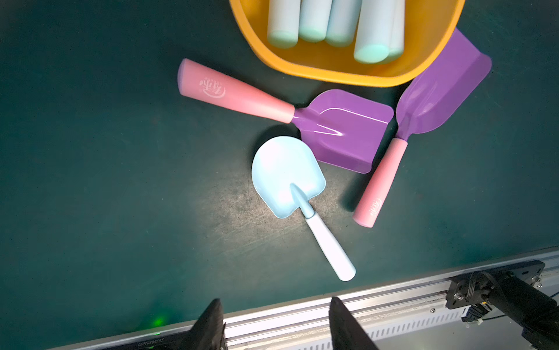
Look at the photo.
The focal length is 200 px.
Would a hand coming straight in from the right edge of the frame pass the light blue shovel located at <288, 178>'s horizontal position before reaching the purple shovel located at <437, 91>'s?
=> no
Reading the image from left to right, which do you come to first, the light blue shovel located at <288, 178> or the pink handle located at <204, 84>?
=> the pink handle
To put the purple shovel located at <437, 91> on the opposite side of the pink handle located at <204, 84> in the camera's view, should it be moved left or right?
=> left
